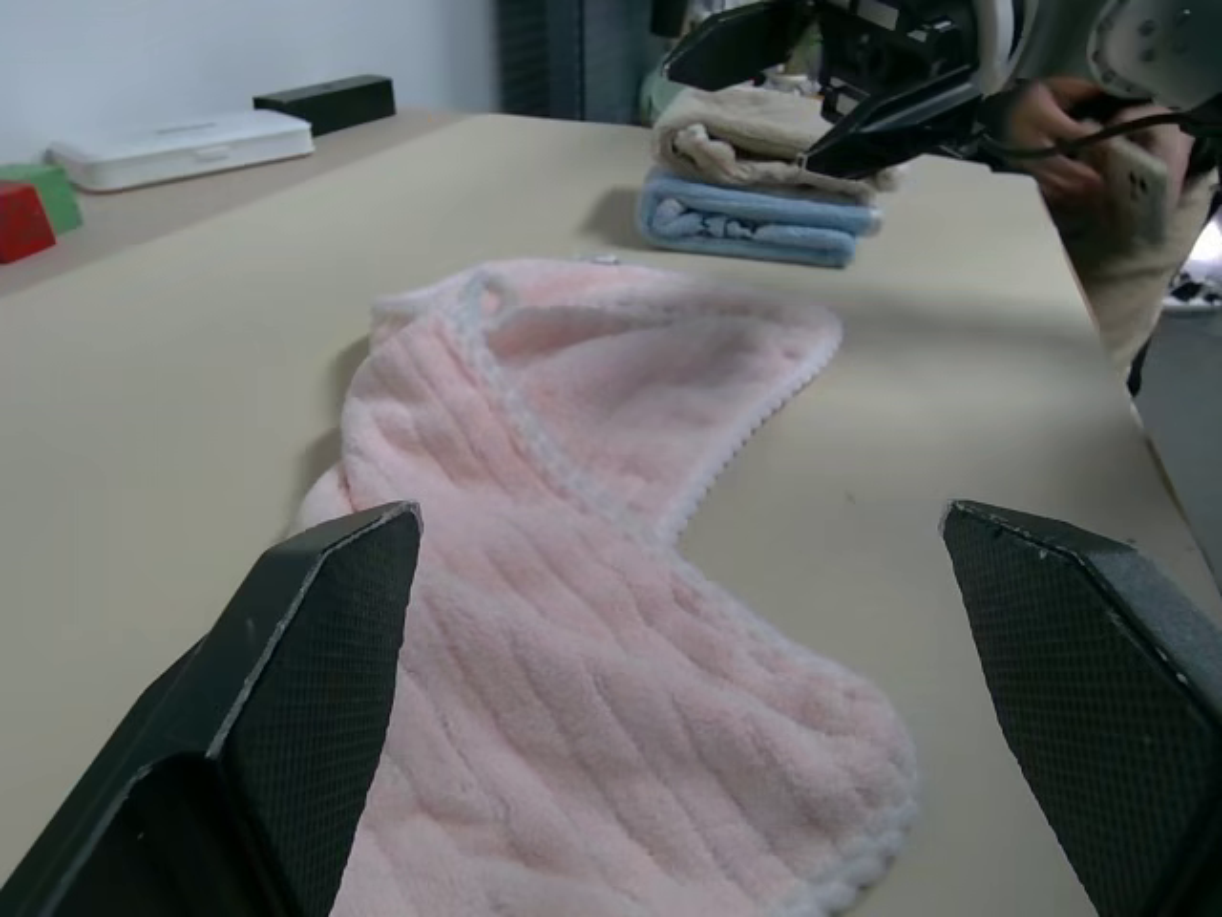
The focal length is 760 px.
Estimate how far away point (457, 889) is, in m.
0.156
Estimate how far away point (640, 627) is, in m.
0.217
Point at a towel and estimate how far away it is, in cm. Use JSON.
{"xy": [684, 214], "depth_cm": 50.3}
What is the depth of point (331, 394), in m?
0.330
